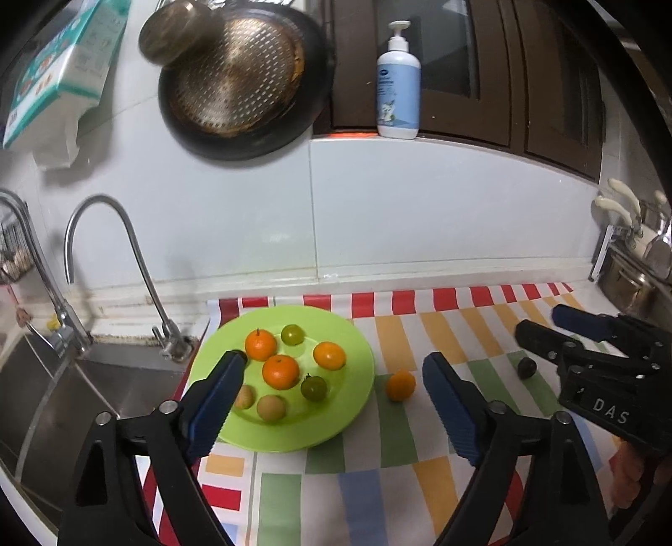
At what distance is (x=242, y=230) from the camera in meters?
0.341

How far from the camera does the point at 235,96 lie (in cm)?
20.9

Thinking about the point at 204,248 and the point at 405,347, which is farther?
the point at 204,248

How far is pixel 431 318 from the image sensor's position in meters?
0.365

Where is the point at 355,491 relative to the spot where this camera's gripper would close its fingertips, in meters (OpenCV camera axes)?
(0.019, 0.144, 0.040)

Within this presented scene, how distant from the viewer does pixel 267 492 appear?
0.552 feet

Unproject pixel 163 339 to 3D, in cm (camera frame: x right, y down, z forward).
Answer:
(-23.7, 7.6, 29.8)

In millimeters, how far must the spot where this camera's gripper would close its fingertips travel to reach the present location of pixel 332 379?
161

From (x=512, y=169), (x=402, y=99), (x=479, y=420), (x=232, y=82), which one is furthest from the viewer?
(x=512, y=169)

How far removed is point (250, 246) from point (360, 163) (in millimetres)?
190

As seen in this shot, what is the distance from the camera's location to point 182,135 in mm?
235

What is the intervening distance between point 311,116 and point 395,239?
0.208m

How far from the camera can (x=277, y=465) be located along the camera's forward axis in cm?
19.4

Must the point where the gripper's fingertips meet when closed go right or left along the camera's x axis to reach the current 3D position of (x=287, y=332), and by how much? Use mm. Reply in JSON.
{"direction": "left", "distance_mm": 57}

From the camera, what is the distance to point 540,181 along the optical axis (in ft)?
1.043

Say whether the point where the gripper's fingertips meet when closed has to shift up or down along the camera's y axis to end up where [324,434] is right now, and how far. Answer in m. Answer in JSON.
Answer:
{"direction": "down", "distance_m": 0.101}

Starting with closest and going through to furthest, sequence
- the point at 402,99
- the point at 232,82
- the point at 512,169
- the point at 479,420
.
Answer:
the point at 479,420
the point at 232,82
the point at 402,99
the point at 512,169

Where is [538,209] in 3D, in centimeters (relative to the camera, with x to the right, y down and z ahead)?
(37.6, -13.9, 34.8)

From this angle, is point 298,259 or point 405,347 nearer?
point 405,347

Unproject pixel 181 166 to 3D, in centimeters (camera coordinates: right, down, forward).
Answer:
(-20.6, -16.1, 27.8)

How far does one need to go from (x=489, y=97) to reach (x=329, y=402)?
20.84 inches

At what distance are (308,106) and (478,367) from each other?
0.373 meters

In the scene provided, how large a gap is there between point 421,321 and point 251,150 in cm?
32.5

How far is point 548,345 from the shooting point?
0.102 m

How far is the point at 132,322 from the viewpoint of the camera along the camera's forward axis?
0.368 metres

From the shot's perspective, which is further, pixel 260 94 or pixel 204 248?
pixel 204 248

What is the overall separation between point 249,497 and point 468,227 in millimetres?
450
